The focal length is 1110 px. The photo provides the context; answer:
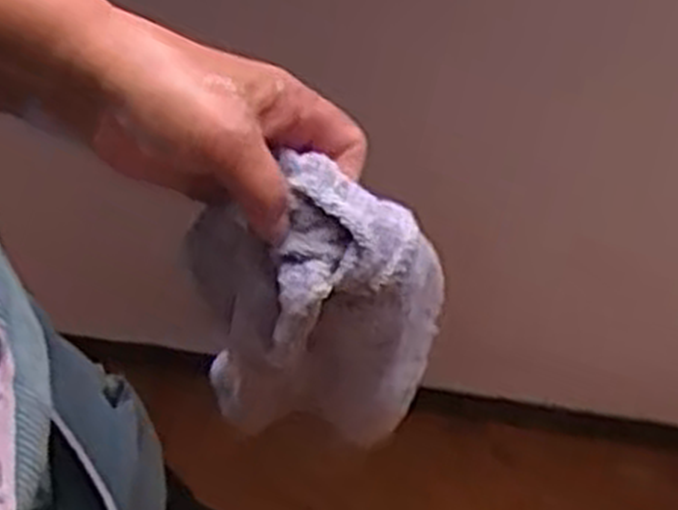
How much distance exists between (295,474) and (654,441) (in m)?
0.428

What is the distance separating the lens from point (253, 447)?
1283 mm

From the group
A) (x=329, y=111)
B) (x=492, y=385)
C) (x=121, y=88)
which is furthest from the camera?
(x=492, y=385)

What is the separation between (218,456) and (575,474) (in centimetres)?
42.4

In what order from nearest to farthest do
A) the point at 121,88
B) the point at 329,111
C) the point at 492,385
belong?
the point at 121,88 < the point at 329,111 < the point at 492,385

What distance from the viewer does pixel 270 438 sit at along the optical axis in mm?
1284

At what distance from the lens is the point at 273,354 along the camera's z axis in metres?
0.516

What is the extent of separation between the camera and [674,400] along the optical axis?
1203mm

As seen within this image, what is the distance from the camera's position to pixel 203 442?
128.1 centimetres

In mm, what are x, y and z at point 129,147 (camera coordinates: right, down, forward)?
(-88, -45, 465)

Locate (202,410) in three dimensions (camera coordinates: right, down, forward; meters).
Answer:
(-0.160, 0.182, 1.282)

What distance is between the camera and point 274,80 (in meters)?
0.474

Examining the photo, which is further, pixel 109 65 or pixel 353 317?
pixel 353 317

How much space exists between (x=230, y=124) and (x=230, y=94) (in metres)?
0.013

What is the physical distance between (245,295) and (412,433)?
2.778ft

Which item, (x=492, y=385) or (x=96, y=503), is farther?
(x=492, y=385)

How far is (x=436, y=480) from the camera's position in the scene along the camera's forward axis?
51.17 inches

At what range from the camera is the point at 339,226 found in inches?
18.61

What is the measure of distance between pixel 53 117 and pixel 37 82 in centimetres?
1.9

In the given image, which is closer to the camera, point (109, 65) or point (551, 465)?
point (109, 65)

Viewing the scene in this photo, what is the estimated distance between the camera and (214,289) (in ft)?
1.706

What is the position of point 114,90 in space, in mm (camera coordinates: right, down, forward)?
(-90, -66, 445)

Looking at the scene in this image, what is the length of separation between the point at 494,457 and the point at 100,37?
3.196ft
